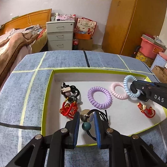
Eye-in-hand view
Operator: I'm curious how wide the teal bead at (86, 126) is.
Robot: 1.4cm.
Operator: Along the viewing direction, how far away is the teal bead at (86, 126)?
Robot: 11.1cm.
